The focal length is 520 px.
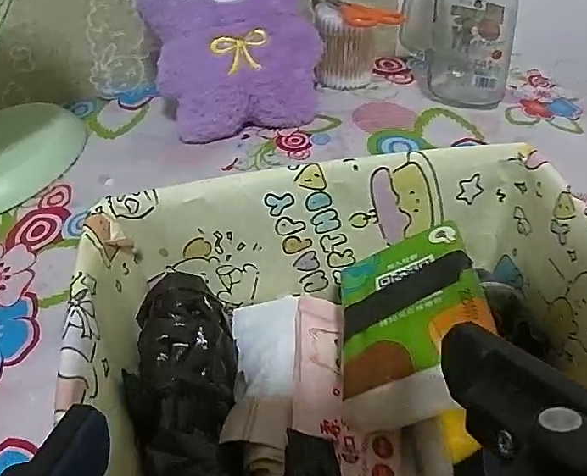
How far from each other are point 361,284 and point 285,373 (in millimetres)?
45

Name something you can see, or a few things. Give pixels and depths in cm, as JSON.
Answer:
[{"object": "storage box", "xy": [457, 195], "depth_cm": 22.4}]

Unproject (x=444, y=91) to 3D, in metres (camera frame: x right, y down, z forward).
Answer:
(0.136, -0.134, 0.446)

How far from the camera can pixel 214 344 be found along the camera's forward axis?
0.620 feet

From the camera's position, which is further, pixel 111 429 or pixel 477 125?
pixel 477 125

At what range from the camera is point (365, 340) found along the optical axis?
0.17 m

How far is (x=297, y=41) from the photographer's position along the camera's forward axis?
15.90 inches

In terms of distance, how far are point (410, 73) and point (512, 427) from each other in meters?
0.48

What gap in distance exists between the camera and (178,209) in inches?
7.91

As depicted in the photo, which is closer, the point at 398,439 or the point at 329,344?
the point at 398,439

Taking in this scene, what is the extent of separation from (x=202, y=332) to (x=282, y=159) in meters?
0.23

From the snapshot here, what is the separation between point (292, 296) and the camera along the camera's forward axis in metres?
0.23

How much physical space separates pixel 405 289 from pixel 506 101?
36.3 cm

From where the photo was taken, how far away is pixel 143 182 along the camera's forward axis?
38.1 centimetres

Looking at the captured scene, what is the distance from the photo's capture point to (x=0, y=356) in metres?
0.26

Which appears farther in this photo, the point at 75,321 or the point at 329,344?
the point at 329,344

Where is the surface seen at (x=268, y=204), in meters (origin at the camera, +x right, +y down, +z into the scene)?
(-0.010, -0.013, 0.208)

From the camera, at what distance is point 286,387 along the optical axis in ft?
0.58
